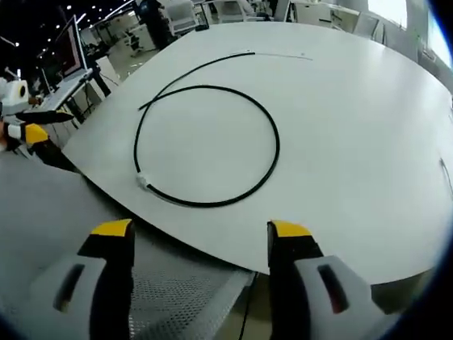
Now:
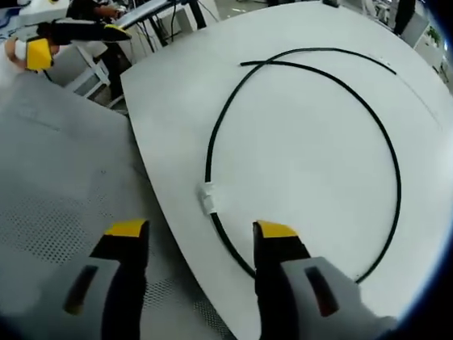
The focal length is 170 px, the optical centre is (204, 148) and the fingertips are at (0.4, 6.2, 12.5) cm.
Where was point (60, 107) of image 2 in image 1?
[36, 171]
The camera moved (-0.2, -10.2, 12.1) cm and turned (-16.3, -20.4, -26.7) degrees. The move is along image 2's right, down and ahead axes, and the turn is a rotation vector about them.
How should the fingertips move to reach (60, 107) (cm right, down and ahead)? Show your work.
In image 1: (36, 171)
Lens distortion: too large to triangulate
Depth: about 18.6 cm
Right of the camera: about -21.9 cm
Down from the camera: about -6.3 cm
Offset = (right, down, depth) - fingertips = (-21.9, -6.3, 18.6) - (0.4, 6.2, 12.5) = (-22.3, -12.5, 6.1) cm
If I closed now, would that point be between the fingertips? no
